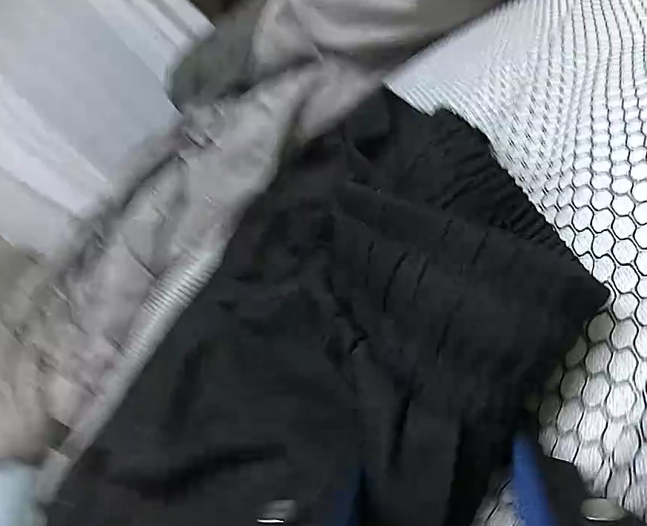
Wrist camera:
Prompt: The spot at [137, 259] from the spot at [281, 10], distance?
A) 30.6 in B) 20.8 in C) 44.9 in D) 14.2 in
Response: B

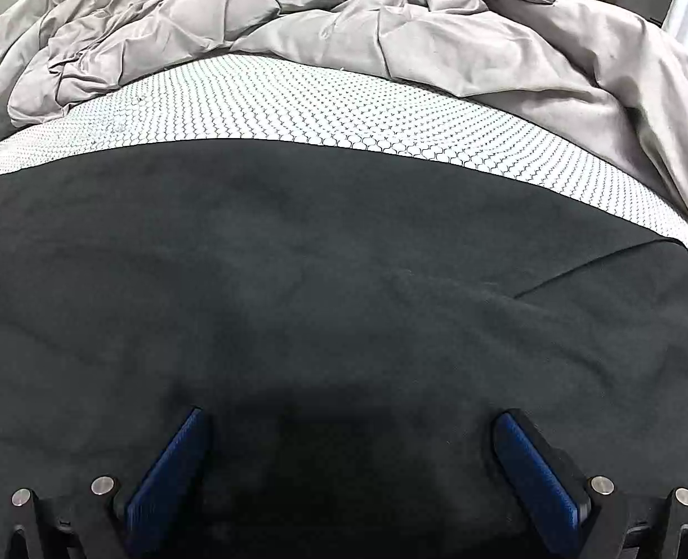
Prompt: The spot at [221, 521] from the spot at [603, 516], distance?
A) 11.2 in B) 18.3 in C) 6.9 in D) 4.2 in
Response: D

